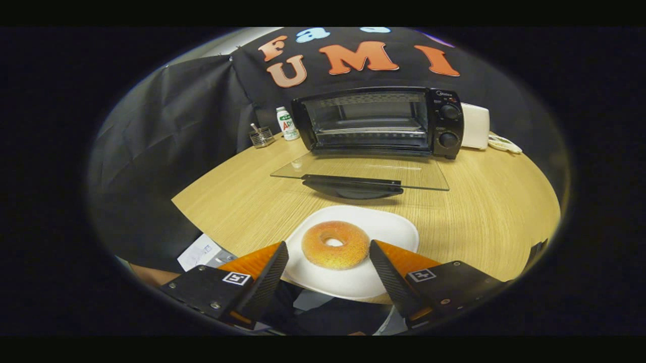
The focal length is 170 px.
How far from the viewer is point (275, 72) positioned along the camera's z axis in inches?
29.06

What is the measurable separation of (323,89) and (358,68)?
24.2 cm

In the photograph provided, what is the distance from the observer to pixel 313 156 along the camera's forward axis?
42.9 centimetres

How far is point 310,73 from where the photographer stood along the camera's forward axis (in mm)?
684

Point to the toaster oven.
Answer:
(378, 121)

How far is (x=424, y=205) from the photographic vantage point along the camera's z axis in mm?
202

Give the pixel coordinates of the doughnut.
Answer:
(335, 244)

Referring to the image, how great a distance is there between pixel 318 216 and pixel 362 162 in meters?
0.18

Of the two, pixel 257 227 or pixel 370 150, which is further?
pixel 370 150

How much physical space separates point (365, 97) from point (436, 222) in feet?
0.89

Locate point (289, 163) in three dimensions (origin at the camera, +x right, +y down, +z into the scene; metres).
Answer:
(-0.100, -0.076, 0.425)

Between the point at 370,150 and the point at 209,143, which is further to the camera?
the point at 209,143

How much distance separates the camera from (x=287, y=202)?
0.29 metres

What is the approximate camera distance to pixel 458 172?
23.9 cm

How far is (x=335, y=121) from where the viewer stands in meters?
0.46

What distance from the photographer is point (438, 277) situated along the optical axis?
0.06 metres

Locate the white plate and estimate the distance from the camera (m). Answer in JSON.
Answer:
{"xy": [394, 227], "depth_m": 0.181}

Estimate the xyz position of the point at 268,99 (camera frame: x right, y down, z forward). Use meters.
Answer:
(-0.407, -0.699, 0.919)

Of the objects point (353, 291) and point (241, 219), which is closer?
point (353, 291)

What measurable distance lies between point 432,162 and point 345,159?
7.60 inches
